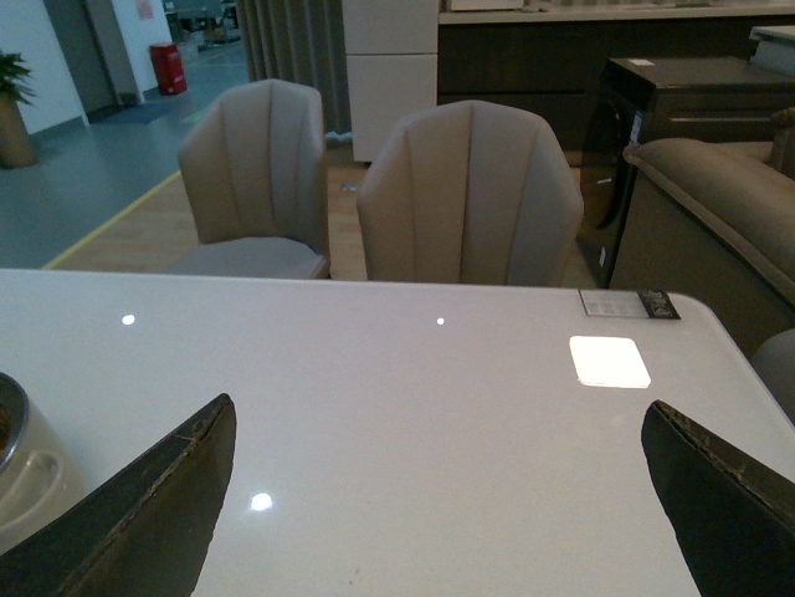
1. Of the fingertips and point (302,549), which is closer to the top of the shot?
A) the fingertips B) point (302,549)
A)
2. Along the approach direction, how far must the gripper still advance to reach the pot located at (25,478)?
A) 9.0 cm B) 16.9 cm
B)
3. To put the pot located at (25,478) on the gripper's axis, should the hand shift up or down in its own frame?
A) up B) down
B)
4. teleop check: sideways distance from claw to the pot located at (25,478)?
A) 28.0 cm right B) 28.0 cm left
B)
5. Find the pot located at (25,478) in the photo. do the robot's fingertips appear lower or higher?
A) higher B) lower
A)
